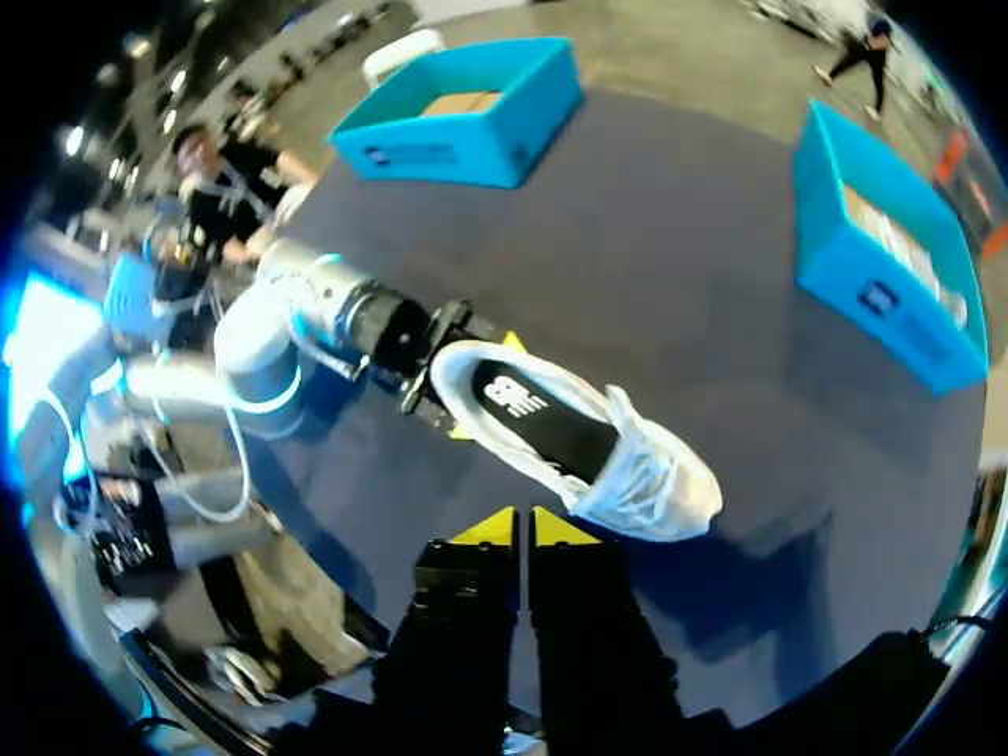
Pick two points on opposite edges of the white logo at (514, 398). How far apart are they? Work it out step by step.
Actual size ≈ 5.0 cm
Opposite edges: (491, 383), (533, 411)
Apparent size = √((533 − 491)² + (411 − 383)²) = 50 px
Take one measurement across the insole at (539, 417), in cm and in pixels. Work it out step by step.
Actual size ≈ 5.0 cm
Opposite edges: (526, 440), (552, 395)
Apparent size = √((552 − 526)² + (440 − 395)²) = 52 px
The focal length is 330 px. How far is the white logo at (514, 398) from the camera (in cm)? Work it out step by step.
Distance from the camera = focal length × actual size / apparent size = 330 × 5.0 / 50 = 33.0 cm
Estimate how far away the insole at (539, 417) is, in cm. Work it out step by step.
Distance from the camera = focal length × actual size / apparent size = 330 × 5.0 / 52 = 31.7 cm
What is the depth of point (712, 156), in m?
0.362
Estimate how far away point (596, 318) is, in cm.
35.8
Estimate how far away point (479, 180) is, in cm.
42.8
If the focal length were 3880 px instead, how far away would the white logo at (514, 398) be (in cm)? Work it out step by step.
Distance from the camera = focal length × actual size / apparent size = 3880 × 5.0 / 50 = 388.0 cm
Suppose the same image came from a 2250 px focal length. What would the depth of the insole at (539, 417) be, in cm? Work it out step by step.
Distance from the camera = focal length × actual size / apparent size = 2250 × 5.0 / 52 = 216.3 cm
